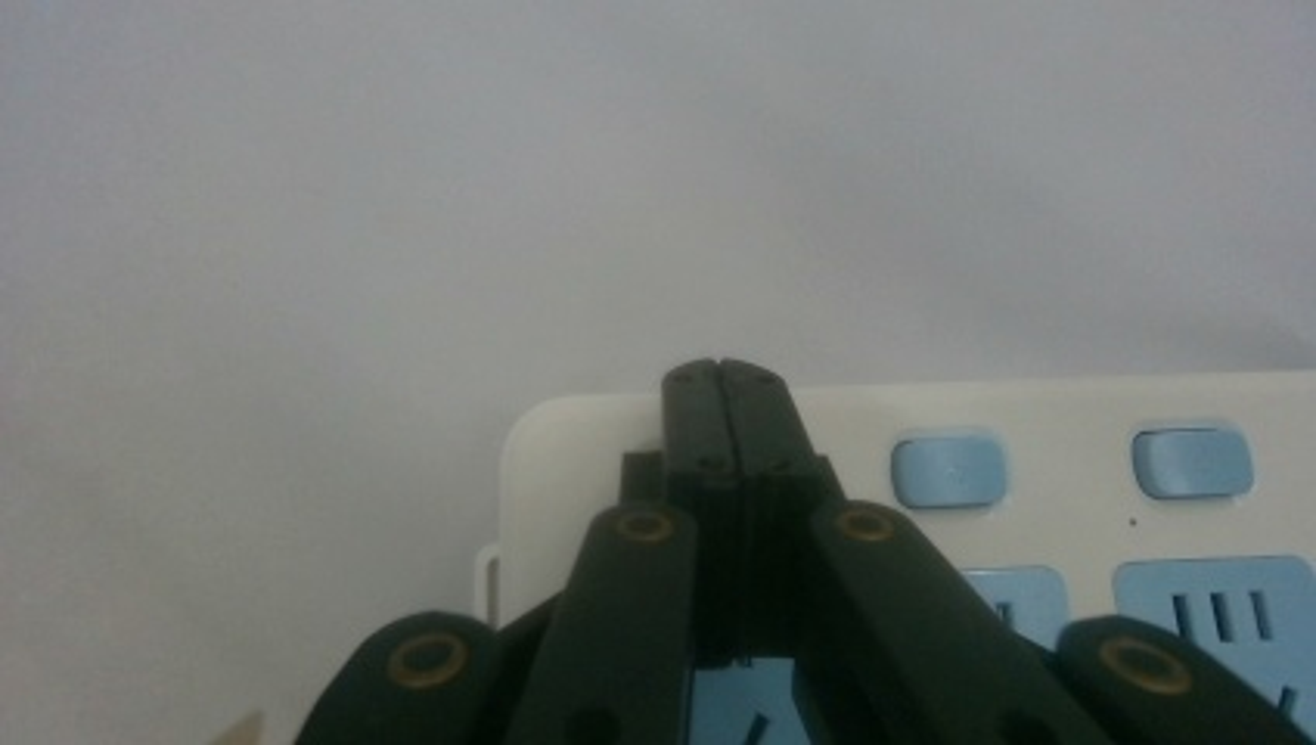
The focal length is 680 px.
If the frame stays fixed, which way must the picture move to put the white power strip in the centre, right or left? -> left
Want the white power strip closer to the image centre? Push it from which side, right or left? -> right
